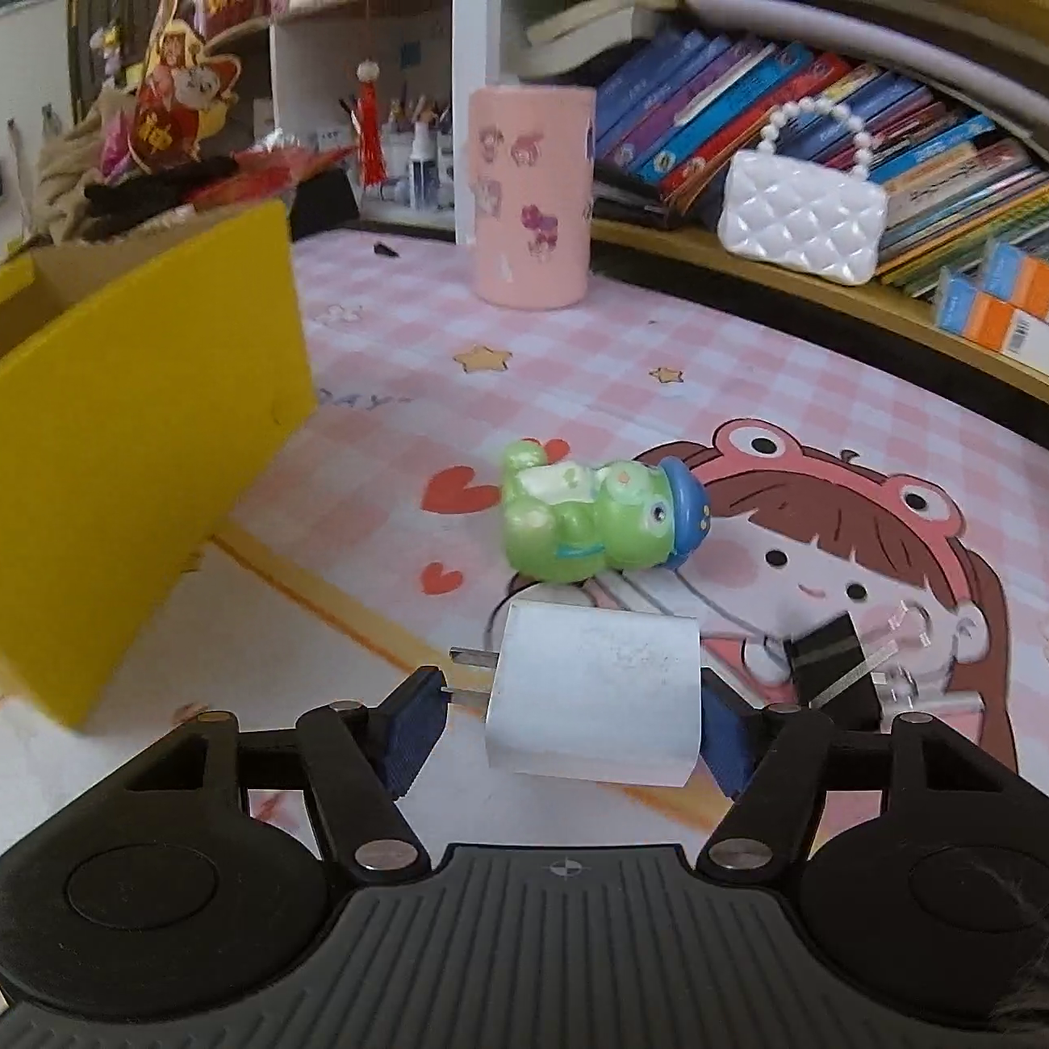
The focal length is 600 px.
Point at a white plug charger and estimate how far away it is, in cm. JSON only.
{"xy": [596, 702], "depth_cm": 12.4}
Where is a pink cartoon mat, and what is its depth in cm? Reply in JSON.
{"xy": [745, 387], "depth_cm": 34.2}
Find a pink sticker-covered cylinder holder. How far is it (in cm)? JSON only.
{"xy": [531, 198], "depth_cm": 35.1}
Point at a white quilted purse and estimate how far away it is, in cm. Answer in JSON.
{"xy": [801, 215], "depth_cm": 37.2}
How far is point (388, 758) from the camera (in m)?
0.092
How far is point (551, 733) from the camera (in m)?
0.120
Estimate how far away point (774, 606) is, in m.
0.219
